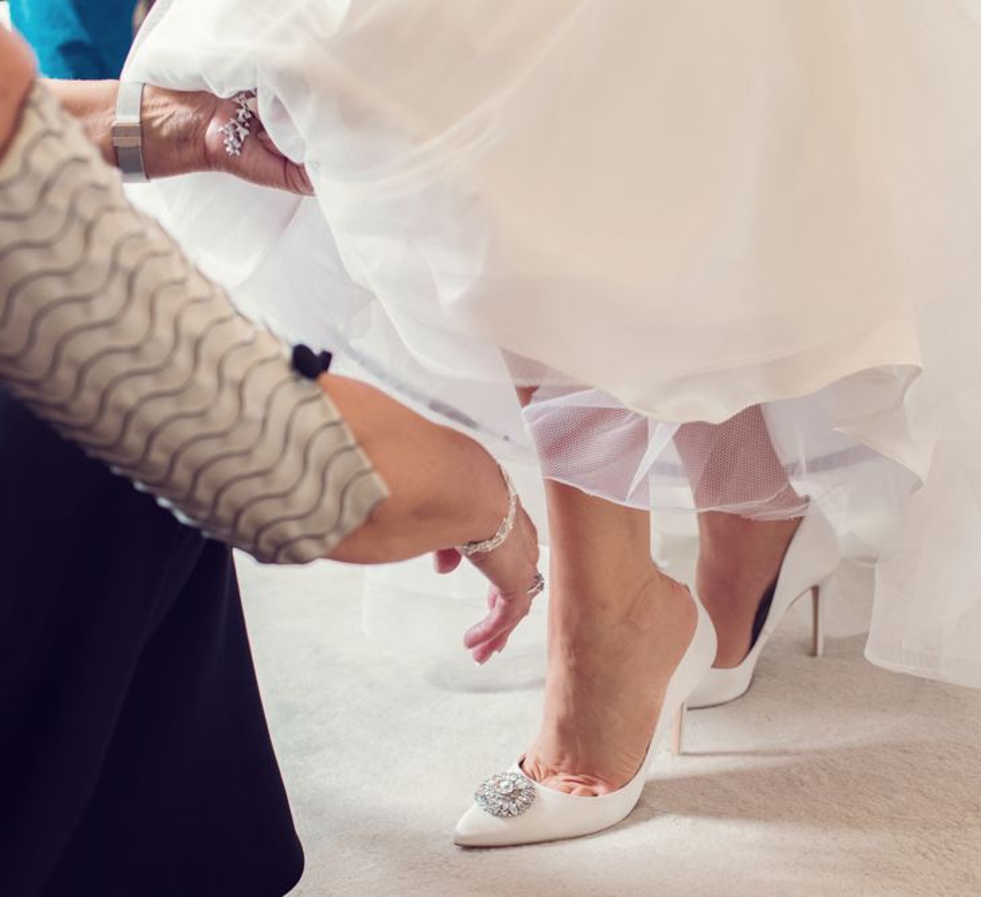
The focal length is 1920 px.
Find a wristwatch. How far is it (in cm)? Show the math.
Location: (129, 132)
Opposite edges: (128, 81), (131, 182)
Apparent size = √((131 - 128)² + (182 - 81)²) = 101 px
True size ≈ 6.7 cm
Depth = focal length × true size / apparent size = 1920 × 6.7 / 101 = 127.4 cm
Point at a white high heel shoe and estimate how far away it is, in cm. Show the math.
Location: (577, 814)
Opposite edges: (464, 846), (715, 652)
Apparent size = √((715 - 464)² + (846 - 652)²) = 317 px
True size ≈ 21.3 cm
Depth = focal length × true size / apparent size = 1920 × 21.3 / 317 = 129.0 cm
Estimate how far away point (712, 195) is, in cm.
113.2
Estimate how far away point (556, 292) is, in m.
1.111
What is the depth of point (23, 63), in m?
0.881
